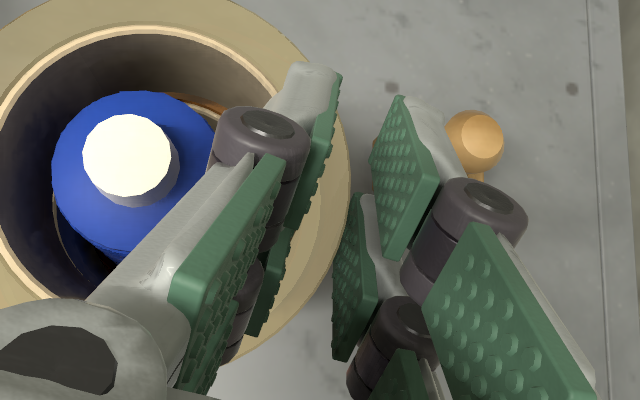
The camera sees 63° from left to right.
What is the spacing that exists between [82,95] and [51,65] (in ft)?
0.085

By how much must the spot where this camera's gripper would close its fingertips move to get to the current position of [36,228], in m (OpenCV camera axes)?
(-0.087, 0.009, 0.024)

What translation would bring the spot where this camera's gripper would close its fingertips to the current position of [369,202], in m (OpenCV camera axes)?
(0.010, 0.001, 0.012)

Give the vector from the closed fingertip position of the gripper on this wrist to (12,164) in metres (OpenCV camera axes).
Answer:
(-0.087, -0.009, 0.011)

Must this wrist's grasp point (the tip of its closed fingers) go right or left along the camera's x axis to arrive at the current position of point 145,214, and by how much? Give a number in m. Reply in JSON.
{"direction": "left", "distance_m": 0.048}

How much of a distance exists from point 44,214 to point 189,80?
0.063 m

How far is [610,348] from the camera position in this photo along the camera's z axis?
0.311m

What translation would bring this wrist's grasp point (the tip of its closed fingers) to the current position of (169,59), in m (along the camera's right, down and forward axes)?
(-0.049, -0.042, 0.028)

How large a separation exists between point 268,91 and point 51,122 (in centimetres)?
6.8

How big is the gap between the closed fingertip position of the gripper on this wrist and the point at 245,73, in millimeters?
47

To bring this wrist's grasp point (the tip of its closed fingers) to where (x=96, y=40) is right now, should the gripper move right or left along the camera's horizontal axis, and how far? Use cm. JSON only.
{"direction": "left", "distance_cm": 6.3}

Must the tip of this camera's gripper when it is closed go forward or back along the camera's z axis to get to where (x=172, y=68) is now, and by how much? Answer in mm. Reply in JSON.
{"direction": "forward", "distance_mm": 35}

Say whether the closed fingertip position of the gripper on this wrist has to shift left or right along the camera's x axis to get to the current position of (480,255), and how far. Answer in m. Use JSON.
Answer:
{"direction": "right", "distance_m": 0.020}

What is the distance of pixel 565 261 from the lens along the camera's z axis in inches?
12.36

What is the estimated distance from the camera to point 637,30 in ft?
1.525

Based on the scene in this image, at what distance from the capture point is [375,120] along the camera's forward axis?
1.004ft

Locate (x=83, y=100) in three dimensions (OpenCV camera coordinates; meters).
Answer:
(-0.074, -0.031, 0.164)

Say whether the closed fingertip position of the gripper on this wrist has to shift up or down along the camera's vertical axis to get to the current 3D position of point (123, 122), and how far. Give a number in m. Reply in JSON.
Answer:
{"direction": "up", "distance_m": 0.018}

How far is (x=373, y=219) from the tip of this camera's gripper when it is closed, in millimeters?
13

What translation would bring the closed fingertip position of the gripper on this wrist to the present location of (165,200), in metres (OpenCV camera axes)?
(-0.044, 0.001, 0.006)
